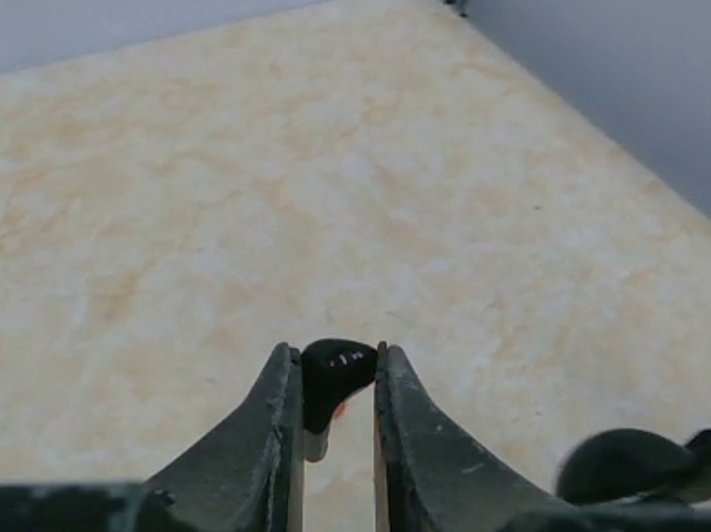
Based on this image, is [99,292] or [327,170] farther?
[327,170]

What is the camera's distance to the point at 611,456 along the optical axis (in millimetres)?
192

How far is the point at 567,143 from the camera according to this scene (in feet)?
2.428

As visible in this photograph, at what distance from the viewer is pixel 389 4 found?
2.723 feet

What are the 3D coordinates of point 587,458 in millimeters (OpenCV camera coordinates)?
(63, 52, 193)

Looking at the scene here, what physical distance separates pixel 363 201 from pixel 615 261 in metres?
0.233

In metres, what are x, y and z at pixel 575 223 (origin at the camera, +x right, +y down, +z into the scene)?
(0.202, -0.039, 0.661)

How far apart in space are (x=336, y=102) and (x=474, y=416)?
1.108 ft

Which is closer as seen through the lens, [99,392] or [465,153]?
[99,392]

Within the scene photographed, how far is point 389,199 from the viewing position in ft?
2.027

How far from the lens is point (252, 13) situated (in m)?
0.743

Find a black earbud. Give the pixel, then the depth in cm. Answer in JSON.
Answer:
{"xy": [336, 365], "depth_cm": 14.1}

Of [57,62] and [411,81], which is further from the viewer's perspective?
[411,81]

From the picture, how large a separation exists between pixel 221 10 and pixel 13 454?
1.582 feet

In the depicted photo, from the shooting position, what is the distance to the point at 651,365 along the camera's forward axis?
571 mm

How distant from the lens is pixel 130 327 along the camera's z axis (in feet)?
1.550

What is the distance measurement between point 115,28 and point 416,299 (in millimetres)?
372

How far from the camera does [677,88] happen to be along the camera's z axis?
2.524 feet
